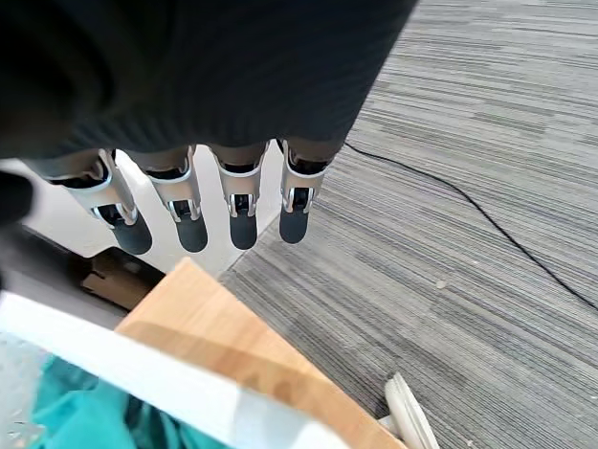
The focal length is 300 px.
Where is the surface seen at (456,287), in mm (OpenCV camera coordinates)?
(328, 133, 647)

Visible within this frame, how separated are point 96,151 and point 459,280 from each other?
706 millimetres

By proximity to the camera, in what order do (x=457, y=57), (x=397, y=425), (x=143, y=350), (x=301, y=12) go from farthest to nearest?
(x=457, y=57) → (x=397, y=425) → (x=143, y=350) → (x=301, y=12)

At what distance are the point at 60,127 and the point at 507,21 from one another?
121.5 centimetres

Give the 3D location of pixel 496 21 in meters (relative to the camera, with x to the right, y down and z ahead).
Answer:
(0.570, -0.588, 0.936)

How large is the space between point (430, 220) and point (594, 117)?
0.42m

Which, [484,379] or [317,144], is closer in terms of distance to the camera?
[317,144]

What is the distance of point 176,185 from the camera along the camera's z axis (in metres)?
0.12

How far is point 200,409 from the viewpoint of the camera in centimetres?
14.1

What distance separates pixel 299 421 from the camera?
0.15 meters

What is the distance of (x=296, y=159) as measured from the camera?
0.10 metres

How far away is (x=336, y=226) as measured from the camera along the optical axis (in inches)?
32.25

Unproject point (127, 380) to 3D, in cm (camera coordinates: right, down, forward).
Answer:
(-8.4, 7.7, 14.1)

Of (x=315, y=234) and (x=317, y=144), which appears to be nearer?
(x=317, y=144)

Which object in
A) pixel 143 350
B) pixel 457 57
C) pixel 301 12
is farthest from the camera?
pixel 457 57

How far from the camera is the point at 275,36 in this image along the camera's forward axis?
49 mm

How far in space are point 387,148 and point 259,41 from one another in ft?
2.89

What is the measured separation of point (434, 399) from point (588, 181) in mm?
545

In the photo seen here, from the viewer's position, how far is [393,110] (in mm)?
926

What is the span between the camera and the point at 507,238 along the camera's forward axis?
659 millimetres

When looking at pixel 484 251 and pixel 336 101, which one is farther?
pixel 484 251

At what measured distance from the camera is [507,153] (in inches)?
29.42

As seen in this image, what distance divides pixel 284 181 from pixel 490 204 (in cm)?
72.7
